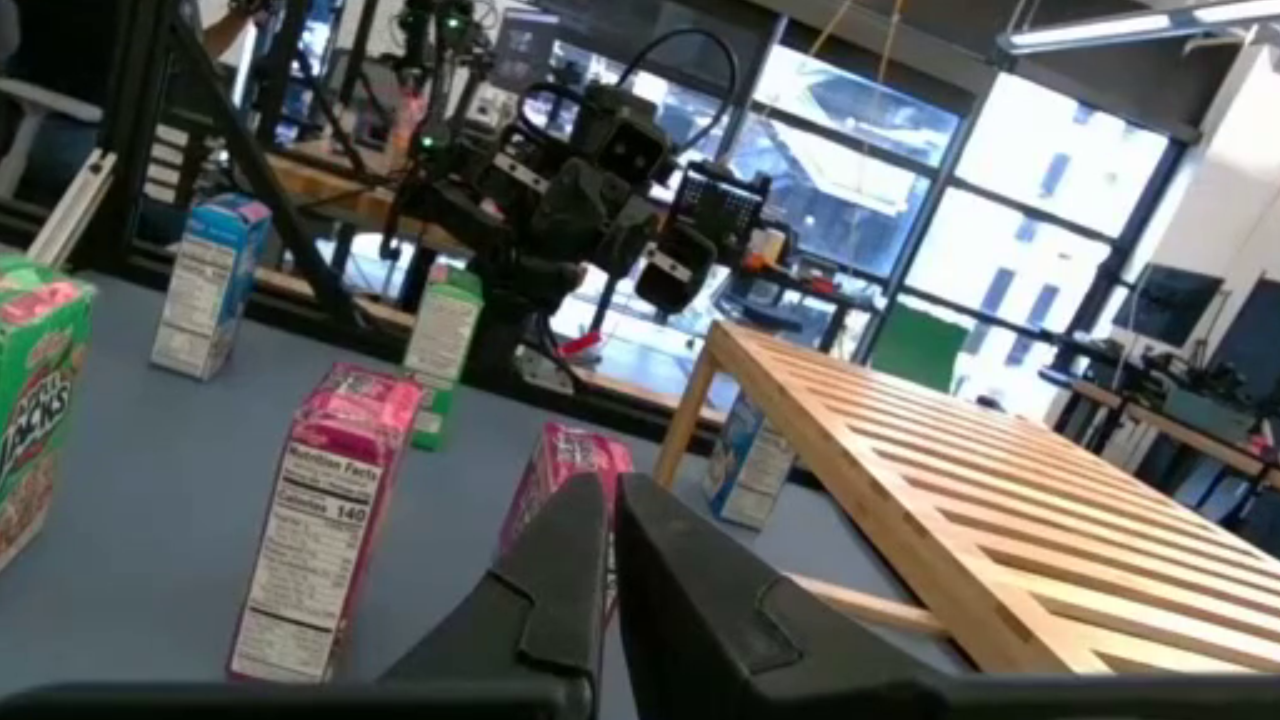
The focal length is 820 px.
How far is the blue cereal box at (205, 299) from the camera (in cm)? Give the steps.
Real span ≈ 12.7 cm
Endpoints: (184, 371), (236, 196)
Apparent span = √((236 − 184)² + (371 − 196)²) = 183 px
Depth = focal length × real span / apparent span = 820 × 12.7 / 183 = 56.9 cm
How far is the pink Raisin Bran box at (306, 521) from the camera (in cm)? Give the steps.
Real span ≈ 4.0 cm
Endpoints: (269, 510), (374, 544)
Apparent span = √((374 − 269)² + (544 − 510)²) = 110 px
Depth = focal length × real span / apparent span = 820 × 4.0 / 110 = 29.8 cm
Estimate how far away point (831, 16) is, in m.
4.177
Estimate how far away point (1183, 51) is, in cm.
416.5
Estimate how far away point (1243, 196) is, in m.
4.139
